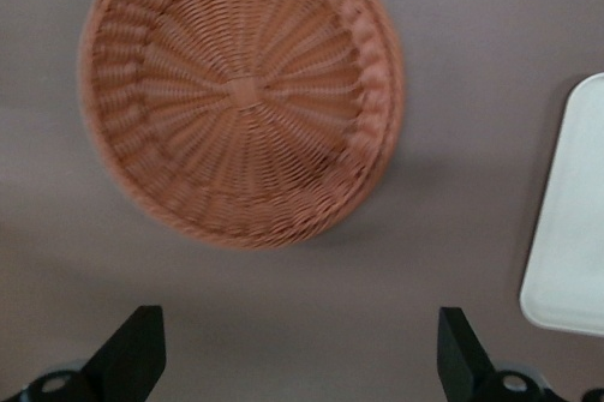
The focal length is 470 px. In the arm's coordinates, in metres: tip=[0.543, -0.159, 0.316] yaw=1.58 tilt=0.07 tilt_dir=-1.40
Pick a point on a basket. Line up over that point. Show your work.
Basket: pixel (241, 66)
Going straight down, the gripper lands at: (346, 165)
Error right in the picture ≈ -0.100 m
Error up in the picture ≈ 0.094 m
Picture right, in the arm's axes = (cos(yaw), sin(yaw)) = (cos(1.58), sin(1.58)) = (-0.009, 1.000)
Picture up, in the arm's axes = (-sin(yaw), cos(yaw)) = (-1.000, -0.009)
Move = error right * picture right + error up * picture up = -0.100 * (-0.009, 1.000) + 0.094 * (-1.000, -0.009) = (-0.093, -0.101) m
Goal = tip + move = (0.543, -0.159) + (-0.093, -0.101) = (0.450, -0.260) m
Length of the move = sqrt((-0.093)^2 + (-0.101)^2) = 0.137 m
Already lined up (within 0.02 m)? 0.137 >= 0.02, so no
